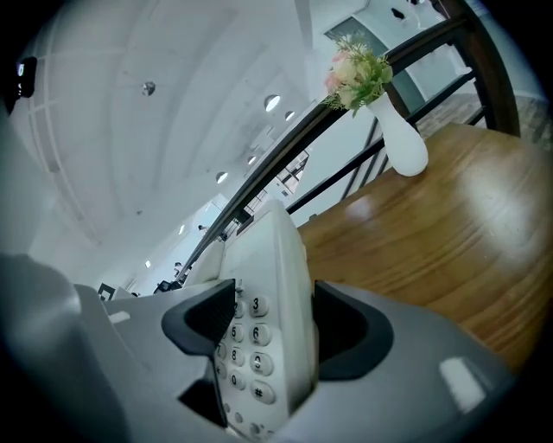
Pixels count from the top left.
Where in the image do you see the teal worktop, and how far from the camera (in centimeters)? This photo doesn't show any teal worktop.
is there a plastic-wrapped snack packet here no
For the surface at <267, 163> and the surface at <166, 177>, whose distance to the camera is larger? the surface at <166, 177>
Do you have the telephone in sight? yes
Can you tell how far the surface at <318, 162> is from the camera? 178 centimetres
